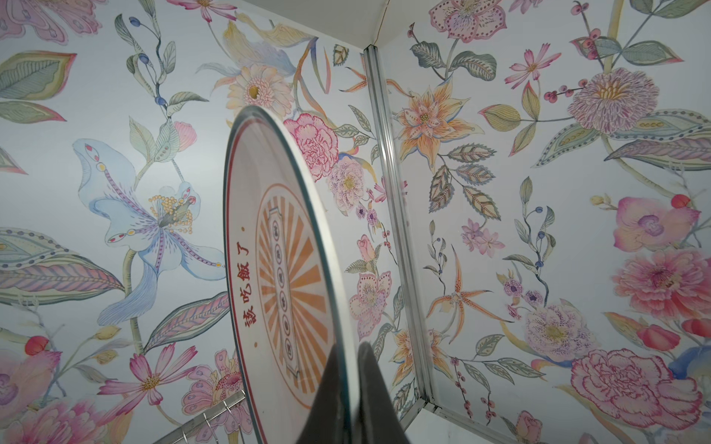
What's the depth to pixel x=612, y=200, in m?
0.435 m

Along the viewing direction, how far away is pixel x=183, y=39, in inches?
16.2 in

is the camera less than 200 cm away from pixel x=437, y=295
yes

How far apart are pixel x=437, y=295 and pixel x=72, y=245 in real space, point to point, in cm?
72.0 cm

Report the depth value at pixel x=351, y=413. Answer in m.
0.069 m

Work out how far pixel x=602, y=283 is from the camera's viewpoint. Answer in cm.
46.1 cm

